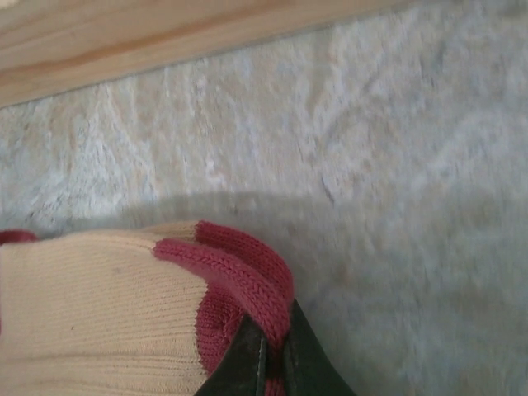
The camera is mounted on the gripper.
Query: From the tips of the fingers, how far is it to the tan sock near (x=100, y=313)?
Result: It's 7.8 centimetres.
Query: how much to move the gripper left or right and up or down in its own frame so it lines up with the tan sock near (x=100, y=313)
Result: Shift 6.9 centimetres to the left and 2.5 centimetres down.
